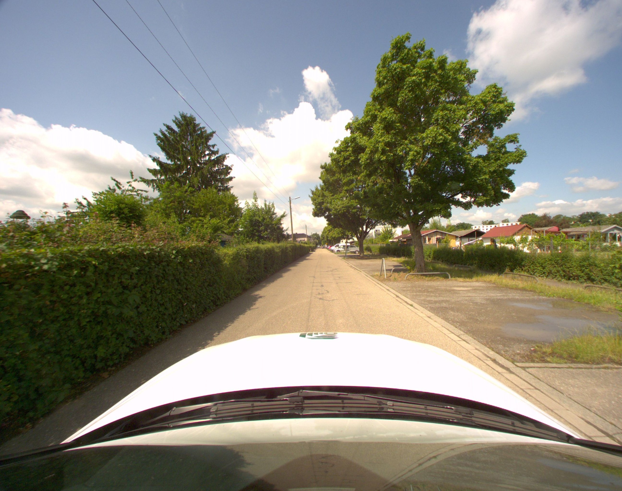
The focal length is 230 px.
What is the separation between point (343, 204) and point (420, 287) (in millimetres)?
13304

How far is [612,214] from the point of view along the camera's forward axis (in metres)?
28.9

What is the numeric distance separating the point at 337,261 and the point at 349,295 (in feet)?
47.2

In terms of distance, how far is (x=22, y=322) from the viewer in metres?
2.21

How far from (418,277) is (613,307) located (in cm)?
681

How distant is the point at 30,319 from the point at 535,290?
34.3 feet

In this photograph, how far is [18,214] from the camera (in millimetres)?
8899

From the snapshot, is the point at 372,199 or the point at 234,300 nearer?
the point at 234,300

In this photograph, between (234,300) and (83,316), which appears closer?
(83,316)

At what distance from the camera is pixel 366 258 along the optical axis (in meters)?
23.4

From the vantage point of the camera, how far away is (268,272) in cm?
1257

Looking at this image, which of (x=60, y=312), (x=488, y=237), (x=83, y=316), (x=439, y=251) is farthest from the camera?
(x=488, y=237)

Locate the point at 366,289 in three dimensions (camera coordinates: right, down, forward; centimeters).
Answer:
(171, 152, 778)

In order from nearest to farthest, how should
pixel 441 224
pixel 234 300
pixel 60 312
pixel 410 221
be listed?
1. pixel 60 312
2. pixel 234 300
3. pixel 410 221
4. pixel 441 224

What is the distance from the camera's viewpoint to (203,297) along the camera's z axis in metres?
5.20

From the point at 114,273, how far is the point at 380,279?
8858mm

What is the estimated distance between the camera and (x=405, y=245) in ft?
87.6

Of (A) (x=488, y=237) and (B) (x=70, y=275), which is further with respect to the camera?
(A) (x=488, y=237)

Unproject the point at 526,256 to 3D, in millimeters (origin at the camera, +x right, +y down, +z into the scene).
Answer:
(9720, 546, 10716)

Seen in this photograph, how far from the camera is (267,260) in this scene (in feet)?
40.9

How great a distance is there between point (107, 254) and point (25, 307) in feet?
3.20

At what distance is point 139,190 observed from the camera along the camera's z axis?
1773cm

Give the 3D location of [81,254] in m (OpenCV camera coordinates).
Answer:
(-2.74, 0.12, 2.72)
